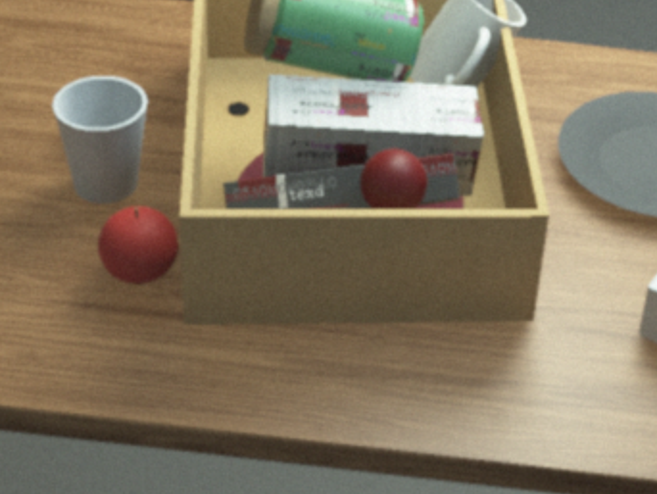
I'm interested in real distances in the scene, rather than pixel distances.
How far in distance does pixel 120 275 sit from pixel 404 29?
1.098ft

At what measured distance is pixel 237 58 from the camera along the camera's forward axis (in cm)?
166.7

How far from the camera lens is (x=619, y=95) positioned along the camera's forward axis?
5.295ft

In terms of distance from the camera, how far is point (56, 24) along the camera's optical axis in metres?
1.710

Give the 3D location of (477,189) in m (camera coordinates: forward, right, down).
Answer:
(1.515, 0.141, -0.055)

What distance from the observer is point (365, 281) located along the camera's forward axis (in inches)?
53.04

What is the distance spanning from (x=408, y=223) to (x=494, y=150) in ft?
0.927

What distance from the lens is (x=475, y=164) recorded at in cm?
144.4

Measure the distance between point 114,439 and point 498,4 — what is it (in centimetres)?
56.7

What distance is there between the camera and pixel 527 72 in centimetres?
167.0

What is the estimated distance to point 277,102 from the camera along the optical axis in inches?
56.24

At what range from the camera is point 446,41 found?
1531mm

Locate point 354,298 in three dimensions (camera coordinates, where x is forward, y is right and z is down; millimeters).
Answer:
(1360, 22, 44)

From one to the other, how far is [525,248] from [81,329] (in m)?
0.377

